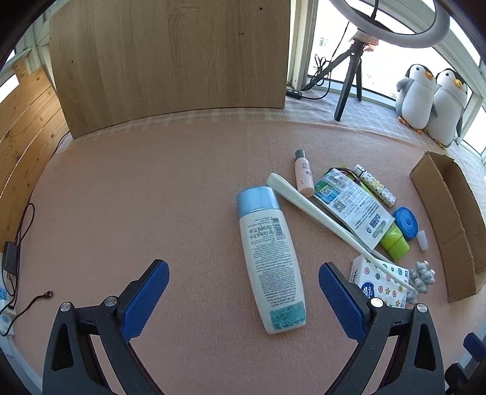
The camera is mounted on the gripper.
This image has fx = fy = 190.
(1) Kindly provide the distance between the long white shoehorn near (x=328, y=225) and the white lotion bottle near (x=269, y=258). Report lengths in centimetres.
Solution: 8.5 centimeters
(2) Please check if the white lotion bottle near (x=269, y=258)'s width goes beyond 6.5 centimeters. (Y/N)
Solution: N
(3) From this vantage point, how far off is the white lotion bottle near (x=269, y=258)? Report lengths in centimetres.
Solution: 17.0 centimeters
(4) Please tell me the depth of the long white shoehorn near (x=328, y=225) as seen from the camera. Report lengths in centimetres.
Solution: 20.1 centimeters
